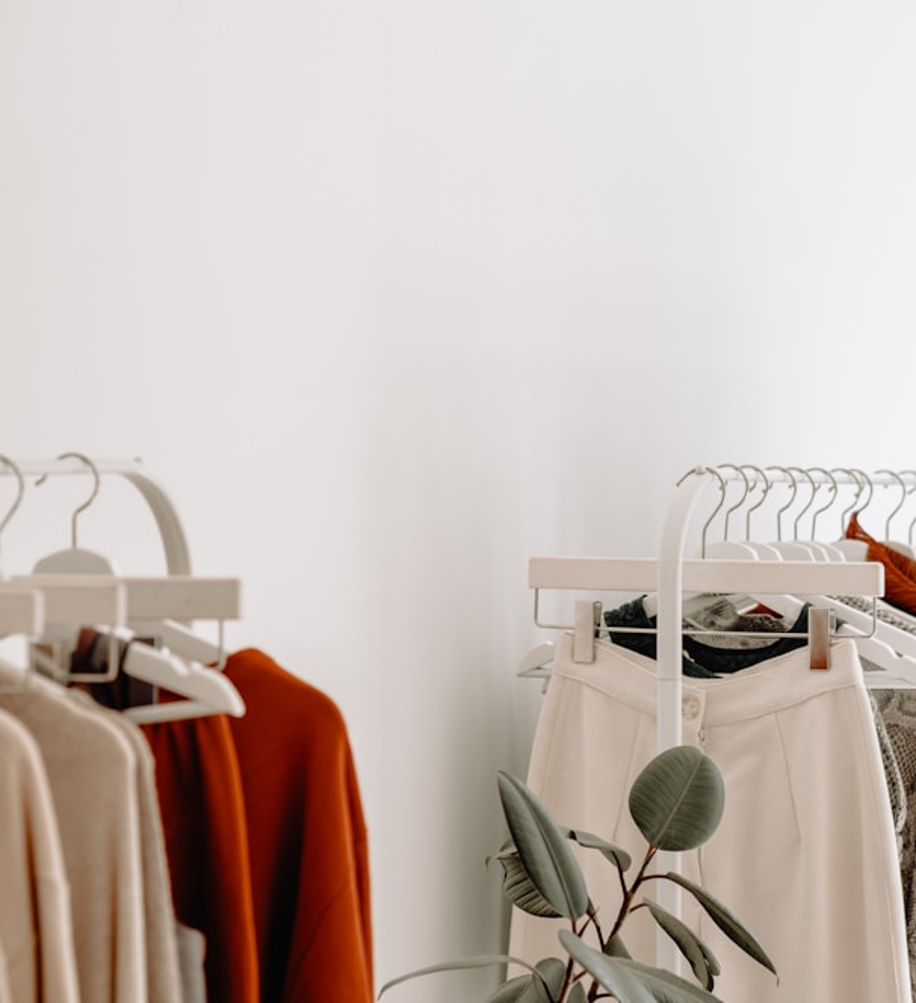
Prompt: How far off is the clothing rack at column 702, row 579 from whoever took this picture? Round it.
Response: 8 feet.

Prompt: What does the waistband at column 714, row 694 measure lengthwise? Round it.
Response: 1 foot.

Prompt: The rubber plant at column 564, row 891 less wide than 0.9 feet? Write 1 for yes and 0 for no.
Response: 0

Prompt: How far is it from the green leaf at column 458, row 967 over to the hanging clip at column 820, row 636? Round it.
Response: 2 feet.

